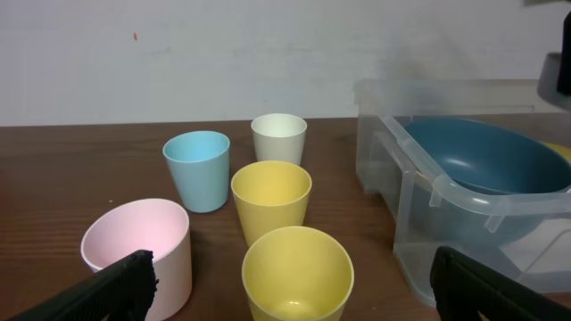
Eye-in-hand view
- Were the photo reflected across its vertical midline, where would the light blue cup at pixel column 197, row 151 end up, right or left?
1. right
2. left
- 1
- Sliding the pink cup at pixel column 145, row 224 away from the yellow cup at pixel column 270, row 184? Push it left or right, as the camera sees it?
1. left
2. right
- 1
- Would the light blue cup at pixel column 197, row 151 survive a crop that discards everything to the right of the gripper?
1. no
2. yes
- 2
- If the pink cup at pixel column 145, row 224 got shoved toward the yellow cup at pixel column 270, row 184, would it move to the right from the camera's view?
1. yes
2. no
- 1
